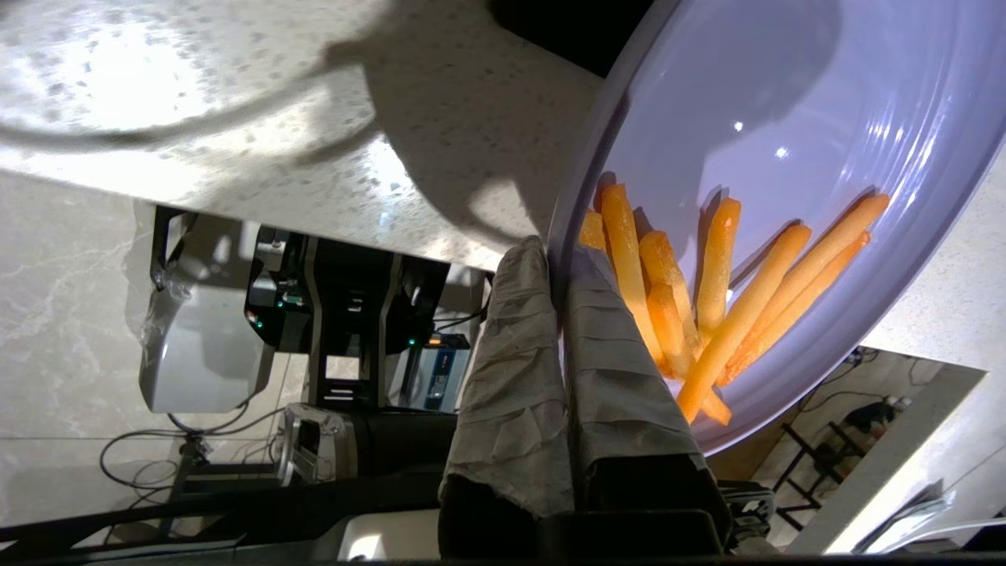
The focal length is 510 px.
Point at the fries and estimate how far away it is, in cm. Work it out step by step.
Pixel: (707, 292)
Edge pixels: (704, 346), (726, 197)
Apparent size = sqrt((726 - 704)**2 + (346 - 197)**2) = 151 px
Real size ~ 5.0 cm
Distance = focal length * real size / apparent size = 510 * 5.0 / 151 = 16.9 cm
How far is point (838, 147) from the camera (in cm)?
17.6
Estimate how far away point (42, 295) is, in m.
0.935
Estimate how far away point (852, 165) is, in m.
0.183
